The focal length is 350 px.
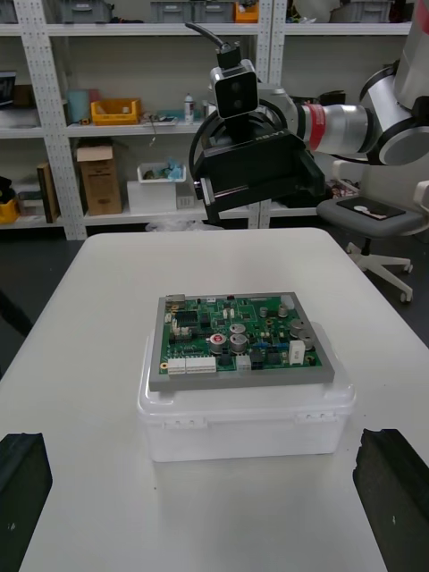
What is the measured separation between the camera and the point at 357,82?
2.61 metres

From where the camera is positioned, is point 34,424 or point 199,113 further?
point 199,113

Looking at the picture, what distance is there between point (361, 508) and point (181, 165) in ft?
8.31

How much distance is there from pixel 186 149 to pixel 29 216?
1267 mm

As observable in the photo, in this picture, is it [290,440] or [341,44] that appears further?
[341,44]

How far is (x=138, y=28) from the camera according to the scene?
203.1 centimetres

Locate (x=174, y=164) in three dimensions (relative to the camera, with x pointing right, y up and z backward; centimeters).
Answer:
(-27.2, 89.5, -259.4)

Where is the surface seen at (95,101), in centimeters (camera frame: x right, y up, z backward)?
(-78.8, 124.5, -235.8)

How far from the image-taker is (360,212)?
1.96 m

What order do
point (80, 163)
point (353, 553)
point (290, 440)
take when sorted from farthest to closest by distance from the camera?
point (80, 163)
point (290, 440)
point (353, 553)

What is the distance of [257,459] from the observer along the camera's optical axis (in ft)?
1.47

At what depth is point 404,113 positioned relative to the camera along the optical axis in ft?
1.33

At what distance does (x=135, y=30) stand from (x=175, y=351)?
7.542 ft

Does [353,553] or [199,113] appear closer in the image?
[353,553]

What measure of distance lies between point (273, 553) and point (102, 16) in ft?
8.38

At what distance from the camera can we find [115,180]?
2.49 metres

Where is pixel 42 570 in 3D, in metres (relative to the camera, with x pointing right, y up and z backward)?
(-0.169, -0.287, -0.347)

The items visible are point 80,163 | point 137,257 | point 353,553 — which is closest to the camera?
point 353,553

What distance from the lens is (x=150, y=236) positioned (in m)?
1.10

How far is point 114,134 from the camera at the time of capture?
2.32m

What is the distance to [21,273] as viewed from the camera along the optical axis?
2221 millimetres

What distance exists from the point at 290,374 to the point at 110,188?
2417 millimetres

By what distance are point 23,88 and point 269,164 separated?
8.509 feet
